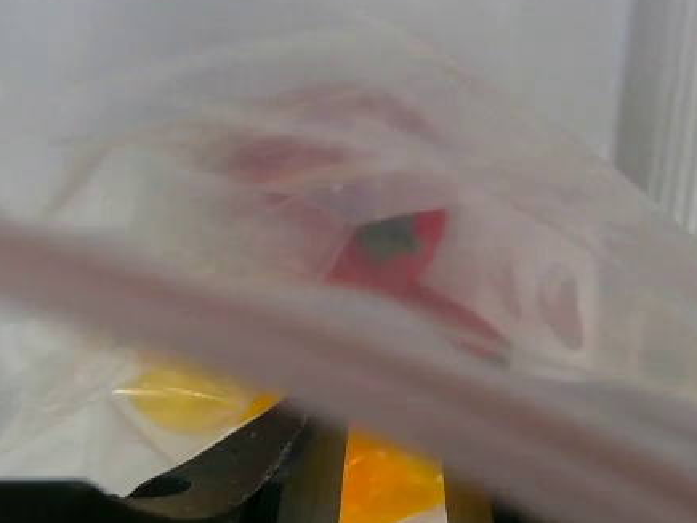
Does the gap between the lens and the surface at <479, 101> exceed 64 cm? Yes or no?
no

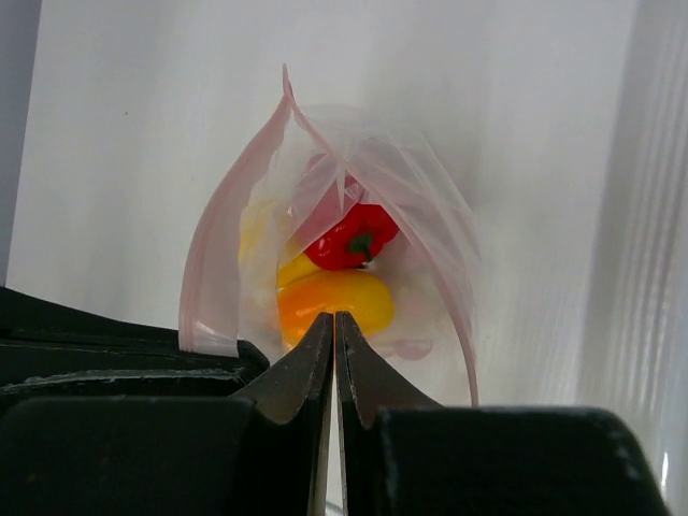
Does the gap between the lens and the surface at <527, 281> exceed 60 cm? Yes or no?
no

